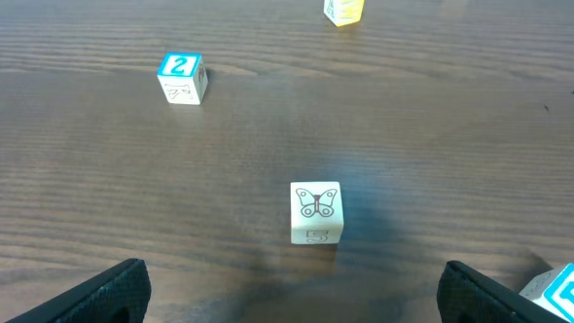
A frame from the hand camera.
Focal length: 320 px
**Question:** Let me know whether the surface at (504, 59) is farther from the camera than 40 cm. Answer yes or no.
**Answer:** No

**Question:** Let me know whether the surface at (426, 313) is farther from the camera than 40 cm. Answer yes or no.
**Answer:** No

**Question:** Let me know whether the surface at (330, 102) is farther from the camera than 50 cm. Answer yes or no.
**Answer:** No

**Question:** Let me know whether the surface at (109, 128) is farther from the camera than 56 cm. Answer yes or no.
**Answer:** No

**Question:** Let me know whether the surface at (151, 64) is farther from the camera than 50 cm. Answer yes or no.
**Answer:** No

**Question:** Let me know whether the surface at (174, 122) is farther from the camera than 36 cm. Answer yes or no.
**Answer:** No

